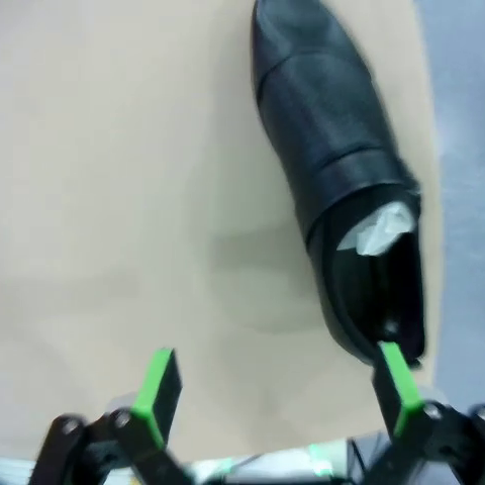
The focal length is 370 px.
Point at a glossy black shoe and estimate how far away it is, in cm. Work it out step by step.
Position in the image: (319, 106)
Opposite edges: (293, 196), (401, 161)
Size in the image = √((401 - 293)² + (196 - 161)²) = 114 px
True size ≈ 6.6 cm
Depth = focal length × true size / size in the image = 370 × 6.6 / 114 = 21.4 cm
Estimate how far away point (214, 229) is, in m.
0.275
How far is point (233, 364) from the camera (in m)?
0.310
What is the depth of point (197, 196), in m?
0.267
